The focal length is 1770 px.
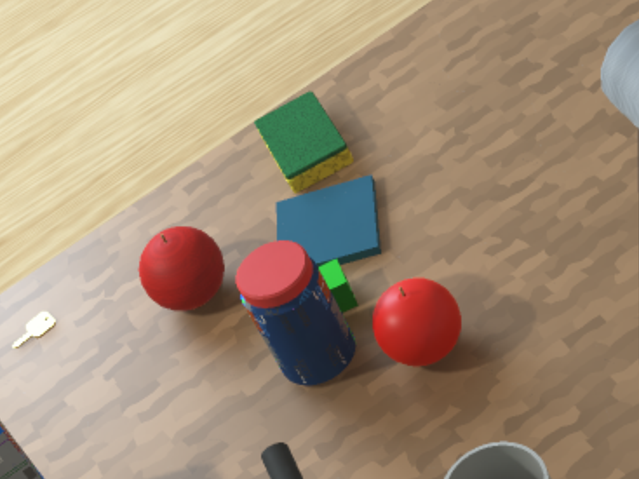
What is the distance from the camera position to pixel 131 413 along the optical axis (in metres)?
1.57

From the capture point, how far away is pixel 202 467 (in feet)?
4.91

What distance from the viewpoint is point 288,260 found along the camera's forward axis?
1.45 m

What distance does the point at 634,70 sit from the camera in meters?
0.82

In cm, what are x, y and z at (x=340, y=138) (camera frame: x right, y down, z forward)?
(2.0, -9.6, 168.2)

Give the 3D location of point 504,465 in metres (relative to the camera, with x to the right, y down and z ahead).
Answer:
(0.135, 0.165, 1.308)

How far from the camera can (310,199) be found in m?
1.66

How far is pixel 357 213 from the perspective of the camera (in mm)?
1627

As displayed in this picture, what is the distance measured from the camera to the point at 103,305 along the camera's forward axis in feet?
5.50

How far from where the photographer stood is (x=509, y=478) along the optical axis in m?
1.32

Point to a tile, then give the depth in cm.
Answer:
(333, 222), 163.0 cm
